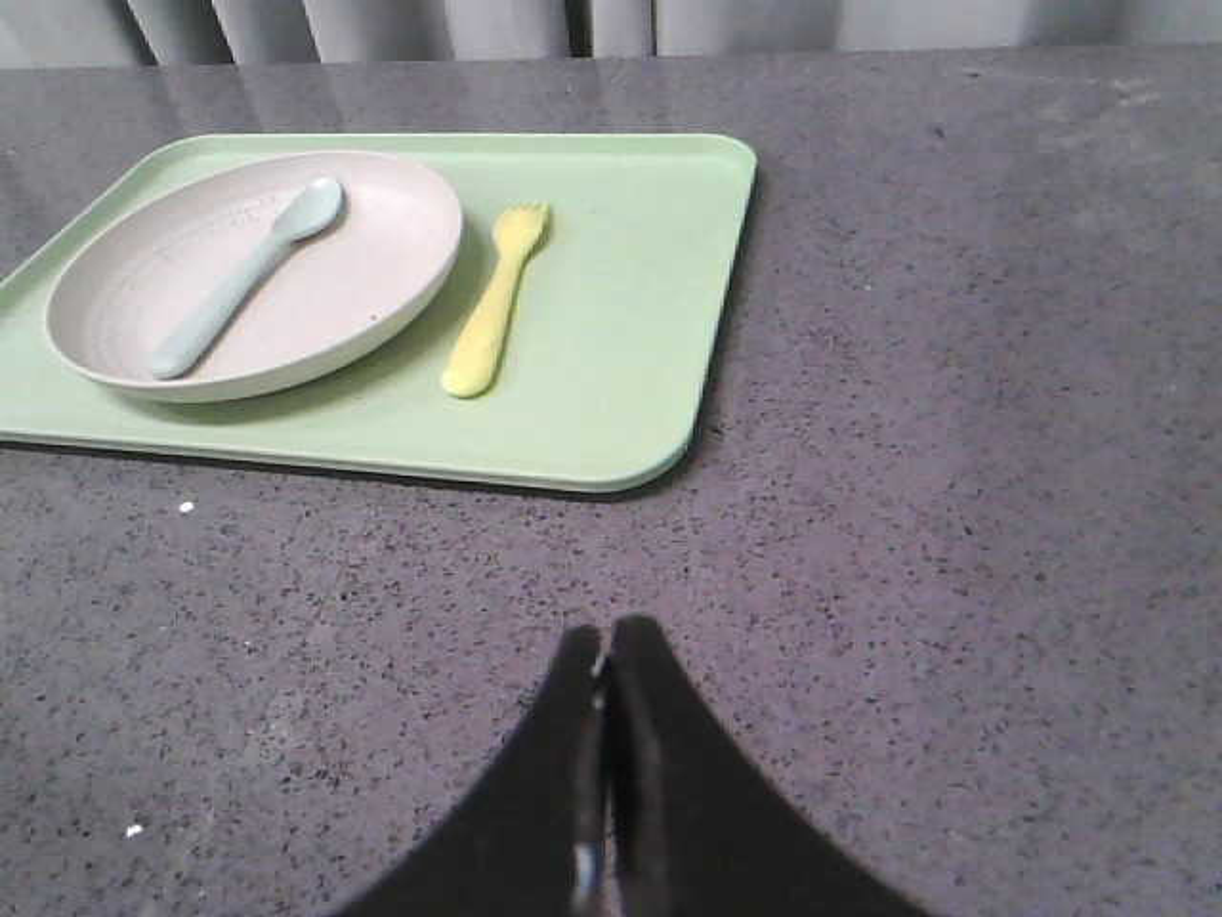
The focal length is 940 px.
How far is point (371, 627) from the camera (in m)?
0.321
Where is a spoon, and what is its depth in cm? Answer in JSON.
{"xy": [316, 209], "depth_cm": 50.7}
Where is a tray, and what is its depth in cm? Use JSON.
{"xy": [592, 405], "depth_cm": 38.6}
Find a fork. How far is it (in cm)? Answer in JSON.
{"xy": [472, 363], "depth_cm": 40.7}
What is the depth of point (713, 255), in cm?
45.6
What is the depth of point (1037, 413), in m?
0.357
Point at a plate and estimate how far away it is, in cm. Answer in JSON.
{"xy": [363, 277], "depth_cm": 46.9}
